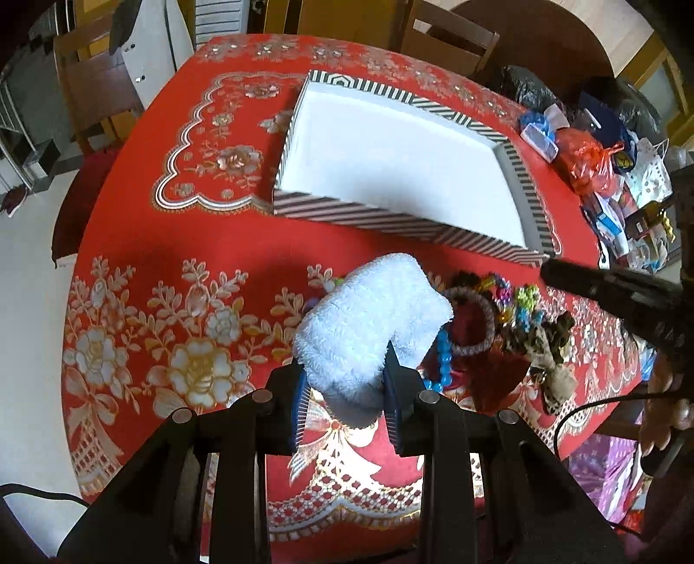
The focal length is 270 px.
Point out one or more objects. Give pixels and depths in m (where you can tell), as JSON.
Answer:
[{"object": "pinkish beaded bracelet", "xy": [473, 347]}, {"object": "white fluffy scrunchie", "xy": [369, 321], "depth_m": 0.092}, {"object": "striped tray", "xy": [391, 217], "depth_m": 0.210}, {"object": "brown bow", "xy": [551, 343]}]

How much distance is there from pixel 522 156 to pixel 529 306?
1.164 ft

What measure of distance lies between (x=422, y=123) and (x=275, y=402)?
0.38 meters

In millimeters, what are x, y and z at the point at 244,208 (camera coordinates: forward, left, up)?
(212, 85, 65)

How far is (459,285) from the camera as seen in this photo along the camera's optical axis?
0.23m

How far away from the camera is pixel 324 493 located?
6.01 inches

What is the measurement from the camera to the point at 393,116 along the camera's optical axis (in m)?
0.31

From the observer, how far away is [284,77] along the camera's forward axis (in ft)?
0.98

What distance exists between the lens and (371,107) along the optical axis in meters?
0.30

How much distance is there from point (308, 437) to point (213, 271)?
141 millimetres

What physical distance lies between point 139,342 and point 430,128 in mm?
417

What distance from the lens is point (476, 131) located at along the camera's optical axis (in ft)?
1.09

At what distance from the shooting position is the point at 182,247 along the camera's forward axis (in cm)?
18.7

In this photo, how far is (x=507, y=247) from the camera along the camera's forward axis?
0.24m

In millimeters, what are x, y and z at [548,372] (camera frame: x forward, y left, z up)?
(217, -222, -95)

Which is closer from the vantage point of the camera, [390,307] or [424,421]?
[424,421]

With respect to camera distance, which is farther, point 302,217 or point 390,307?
point 302,217

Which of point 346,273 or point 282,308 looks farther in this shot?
point 346,273
